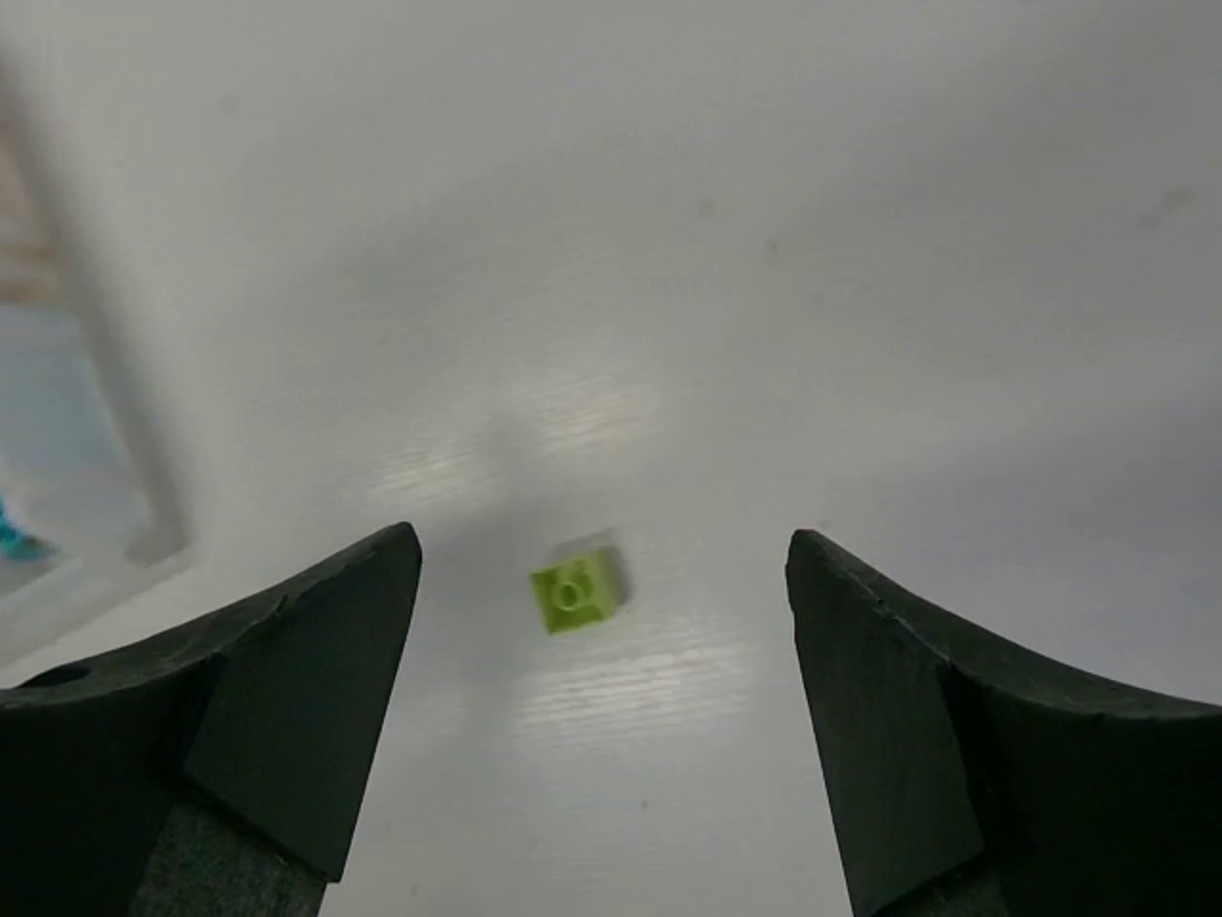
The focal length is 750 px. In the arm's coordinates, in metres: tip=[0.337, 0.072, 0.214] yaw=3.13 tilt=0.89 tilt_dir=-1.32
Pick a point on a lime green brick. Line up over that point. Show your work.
Lime green brick: at (575, 591)
Where the gripper would land: (756, 486)
Offset right in the picture: about -0.080 m
Offset up in the picture: about -0.049 m
Picture right, in the arm's axes = (cos(yaw), sin(yaw)) = (cos(3.13), sin(3.13)) = (-1.000, 0.012)
Picture up, in the arm's axes = (-sin(yaw), cos(yaw)) = (-0.012, -1.000)
Move = offset right * picture right + offset up * picture up = -0.080 * (-1.000, 0.012) + (-0.049) * (-0.012, -1.000) = (0.081, 0.048) m
Target = tip + move = (0.337, 0.072) + (0.081, 0.048) = (0.418, 0.120) m
Length of the move = sqrt(0.081^2 + 0.048^2) = 0.094 m
Lined up to begin with (within 0.02 m)? 0.094 >= 0.02, so no
